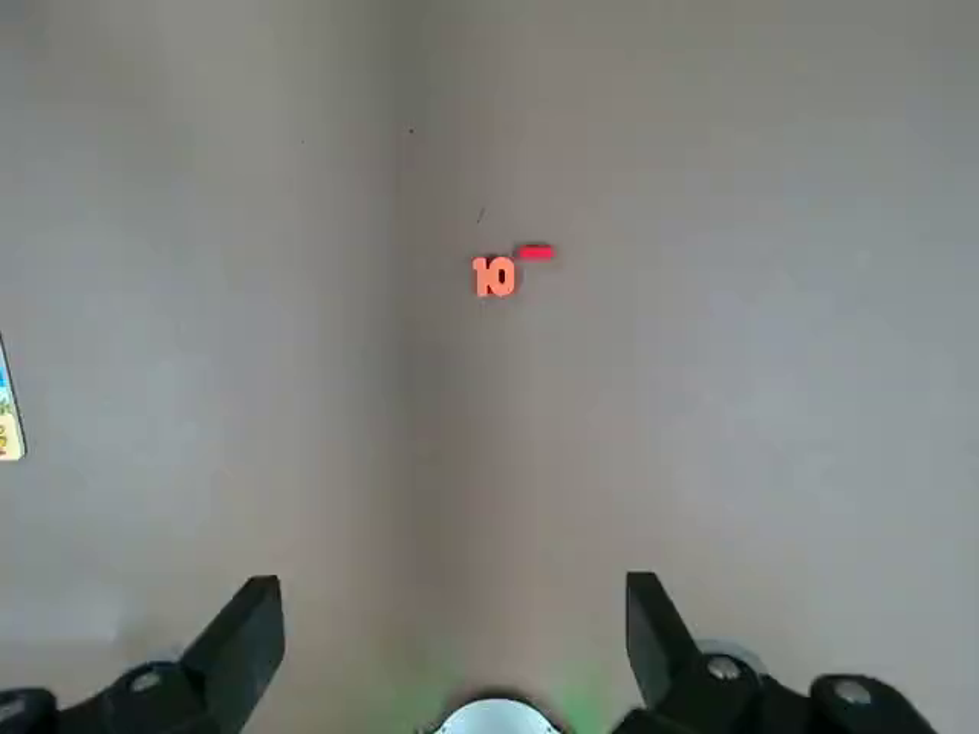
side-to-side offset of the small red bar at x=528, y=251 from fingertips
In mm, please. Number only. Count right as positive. 42
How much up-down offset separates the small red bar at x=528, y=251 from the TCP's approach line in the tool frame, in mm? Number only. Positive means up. 119
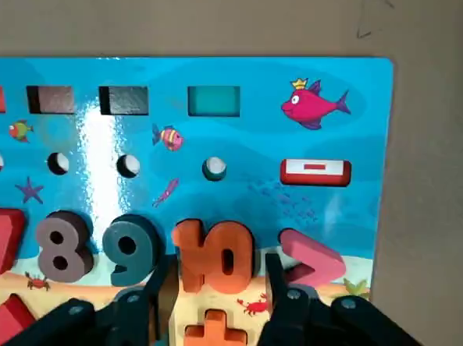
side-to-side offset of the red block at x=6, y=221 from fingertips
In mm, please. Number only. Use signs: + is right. -117
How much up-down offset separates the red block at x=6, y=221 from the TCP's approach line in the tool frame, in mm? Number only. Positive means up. 21
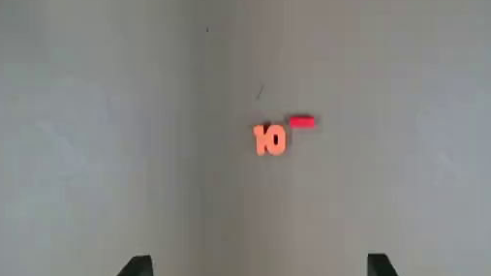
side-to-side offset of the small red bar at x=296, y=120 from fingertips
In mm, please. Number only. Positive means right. 23
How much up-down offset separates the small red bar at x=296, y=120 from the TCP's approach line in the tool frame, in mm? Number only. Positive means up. 25
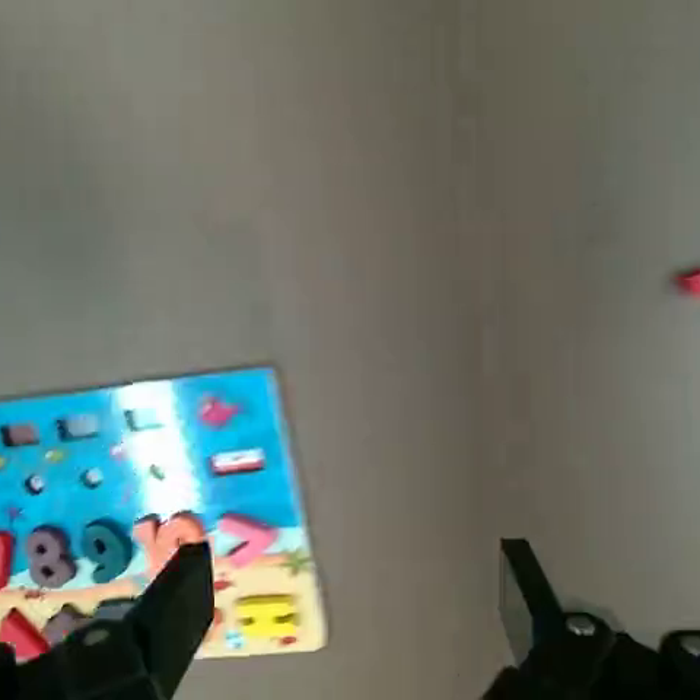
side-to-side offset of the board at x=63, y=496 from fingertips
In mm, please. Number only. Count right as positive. -193
